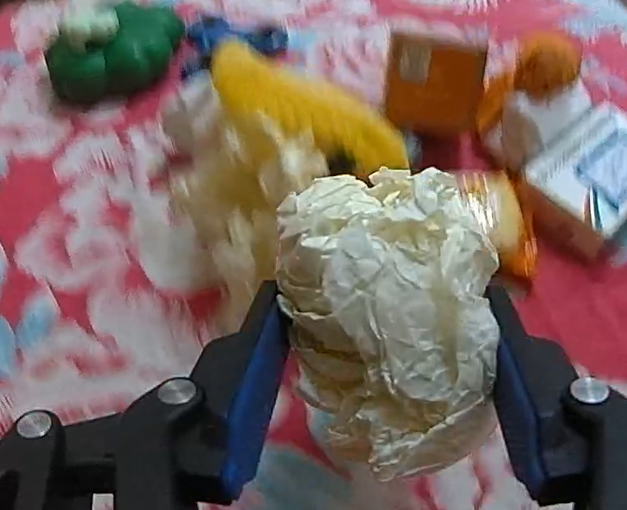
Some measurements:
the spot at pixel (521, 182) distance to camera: 21.0 centimeters
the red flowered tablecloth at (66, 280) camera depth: 20.8 centimeters
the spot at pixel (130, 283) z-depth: 20.7 centimeters
